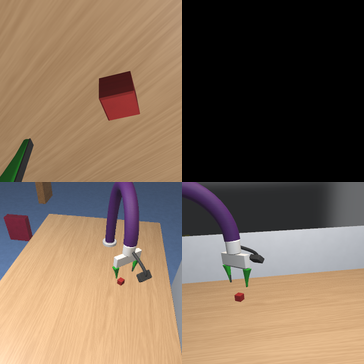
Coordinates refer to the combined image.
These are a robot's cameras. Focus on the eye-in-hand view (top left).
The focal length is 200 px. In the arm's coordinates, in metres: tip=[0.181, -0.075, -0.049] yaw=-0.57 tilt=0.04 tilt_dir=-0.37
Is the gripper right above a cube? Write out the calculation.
Cube: pixel (118, 96)
Going straight down, the gripper lands at: (109, 99)
Error right in the image ≈ 0.006 m
Error up in the image ≈ 0.003 m
Image right, in the arm's axes = (cos(yaw), sin(yaw)) = (cos(-0.57), sin(-0.57)) = (0.842, -0.540)
Image up, in the arm's axes = (-sin(yaw), cos(yaw)) = (0.540, 0.842)
Move = error right × image right + error up × image up = 0.006 × (0.842, -0.540) + 0.003 × (0.540, 0.842) = (0.007, -0.001) m
Target = tip + move = (0.181, -0.075) + (0.007, -0.001) = (0.188, -0.076) m
Length of the move = √(0.007² + (-0.001)²) = 0.007 m
Lined up (within 0.02 m)? 0.007 < 0.02, so yes
